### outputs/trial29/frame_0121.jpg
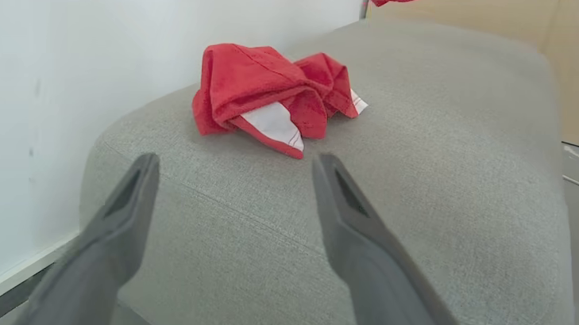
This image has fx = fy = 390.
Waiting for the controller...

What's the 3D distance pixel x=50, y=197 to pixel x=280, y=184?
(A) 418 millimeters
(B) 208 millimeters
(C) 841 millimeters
(A) 418 millimeters

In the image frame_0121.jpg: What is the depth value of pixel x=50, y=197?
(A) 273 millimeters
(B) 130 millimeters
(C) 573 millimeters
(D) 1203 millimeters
(C) 573 millimeters

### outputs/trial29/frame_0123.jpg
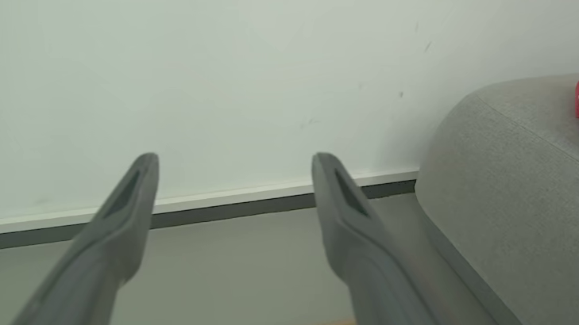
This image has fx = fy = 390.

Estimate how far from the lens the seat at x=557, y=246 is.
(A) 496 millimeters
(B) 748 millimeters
(A) 496 millimeters

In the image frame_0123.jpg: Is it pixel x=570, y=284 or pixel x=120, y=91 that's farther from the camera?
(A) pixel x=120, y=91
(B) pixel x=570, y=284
(A) pixel x=120, y=91

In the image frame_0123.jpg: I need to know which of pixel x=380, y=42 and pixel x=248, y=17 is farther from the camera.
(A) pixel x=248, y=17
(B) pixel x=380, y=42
(B) pixel x=380, y=42

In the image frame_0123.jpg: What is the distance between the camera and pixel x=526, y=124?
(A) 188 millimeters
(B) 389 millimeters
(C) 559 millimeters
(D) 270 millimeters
(C) 559 millimeters

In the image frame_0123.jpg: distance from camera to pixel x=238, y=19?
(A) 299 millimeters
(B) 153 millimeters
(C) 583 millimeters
(C) 583 millimeters

